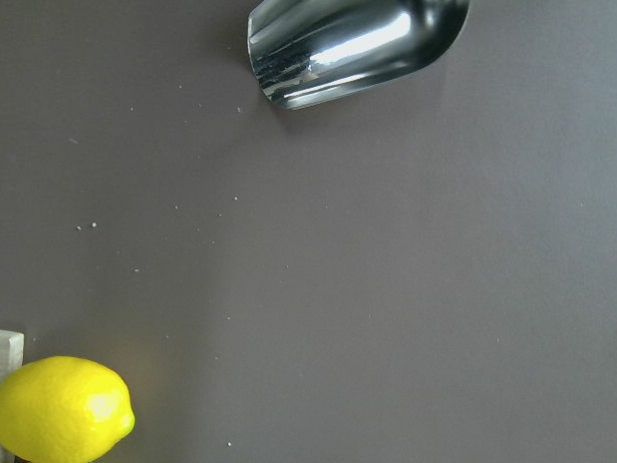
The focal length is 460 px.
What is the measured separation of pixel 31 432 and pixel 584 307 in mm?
383

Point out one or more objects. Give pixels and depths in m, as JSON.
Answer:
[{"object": "metal scoop", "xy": [351, 37], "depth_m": 0.301}]

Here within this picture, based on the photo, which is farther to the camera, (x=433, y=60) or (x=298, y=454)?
(x=298, y=454)

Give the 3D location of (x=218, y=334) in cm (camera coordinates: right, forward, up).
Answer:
(-6.6, 33.9, -7.6)

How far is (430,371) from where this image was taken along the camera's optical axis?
0.342m

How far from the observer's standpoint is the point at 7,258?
0.333m

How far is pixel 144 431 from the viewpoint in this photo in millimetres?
342

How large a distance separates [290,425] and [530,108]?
0.291 m

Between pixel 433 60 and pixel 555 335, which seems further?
pixel 555 335

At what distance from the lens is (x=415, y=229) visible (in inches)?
13.22

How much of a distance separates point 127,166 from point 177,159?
0.120 feet

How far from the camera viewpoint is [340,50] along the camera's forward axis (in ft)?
0.998

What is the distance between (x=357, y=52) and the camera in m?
0.303

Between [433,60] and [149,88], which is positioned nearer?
[433,60]

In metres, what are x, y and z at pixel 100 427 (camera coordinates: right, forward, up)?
(-0.130, 0.288, -0.122)

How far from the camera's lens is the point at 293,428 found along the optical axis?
13.50 inches

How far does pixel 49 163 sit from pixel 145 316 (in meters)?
0.129

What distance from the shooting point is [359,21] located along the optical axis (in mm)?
299
